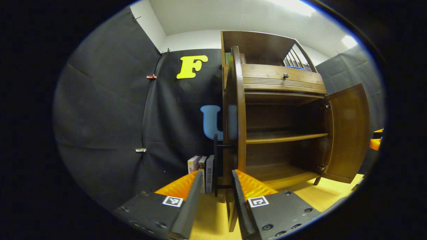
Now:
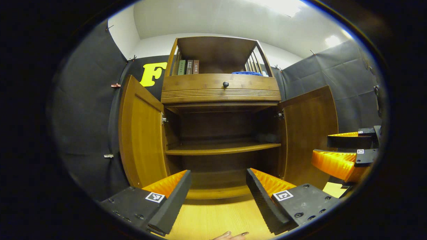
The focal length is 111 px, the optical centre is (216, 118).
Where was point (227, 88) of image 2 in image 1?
[285, 79]
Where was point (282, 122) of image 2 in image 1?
[329, 113]
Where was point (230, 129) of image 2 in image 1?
[277, 122]
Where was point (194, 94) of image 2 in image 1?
[260, 82]
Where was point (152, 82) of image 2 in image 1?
[193, 74]
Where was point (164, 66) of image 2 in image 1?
[204, 59]
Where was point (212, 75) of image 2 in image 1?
[269, 66]
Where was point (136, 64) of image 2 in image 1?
[170, 56]
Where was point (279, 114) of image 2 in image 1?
[326, 106]
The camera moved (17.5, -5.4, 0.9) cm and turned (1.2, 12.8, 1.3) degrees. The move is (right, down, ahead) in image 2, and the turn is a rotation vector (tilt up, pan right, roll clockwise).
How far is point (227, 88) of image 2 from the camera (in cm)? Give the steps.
In image 1: (285, 79)
Lens distortion: too large to triangulate
Depth by eye ≈ 46.6 cm
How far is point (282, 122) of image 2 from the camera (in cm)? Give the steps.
In image 1: (329, 113)
Lens distortion: too large to triangulate
Depth by eye ≈ 46.2 cm
